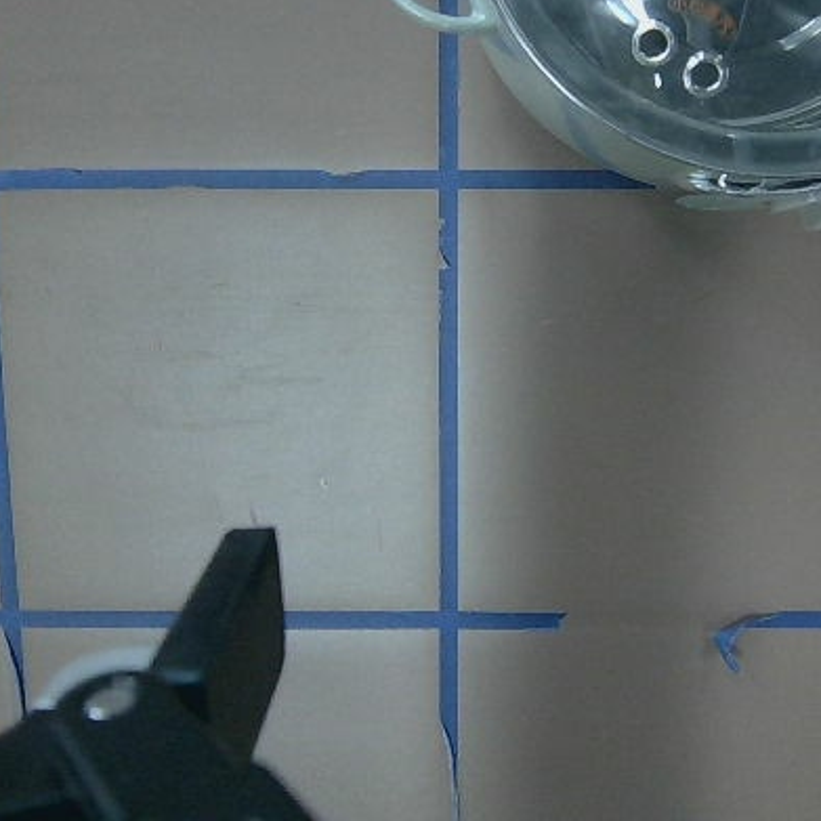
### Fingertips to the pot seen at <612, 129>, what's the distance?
about 23.1 cm

